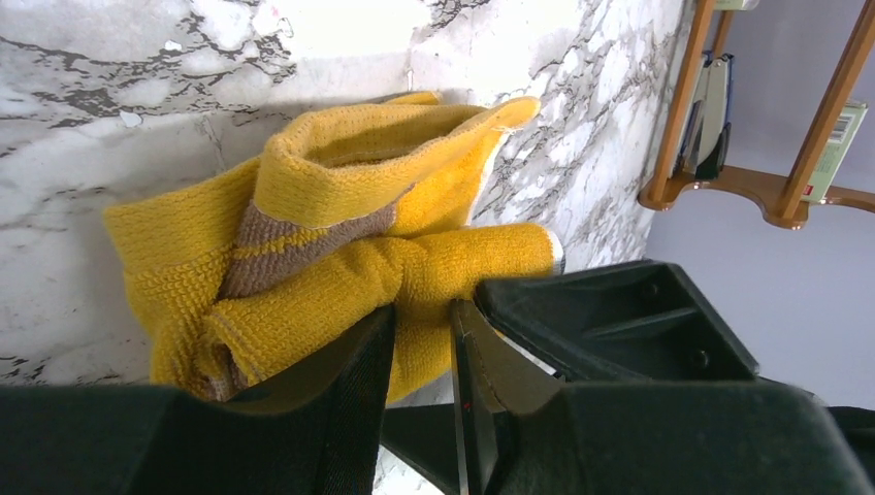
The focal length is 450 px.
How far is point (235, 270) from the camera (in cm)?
10.4
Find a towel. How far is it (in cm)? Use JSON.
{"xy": [317, 236], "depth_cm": 11.1}
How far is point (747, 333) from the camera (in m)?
0.761
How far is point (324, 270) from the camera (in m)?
0.118
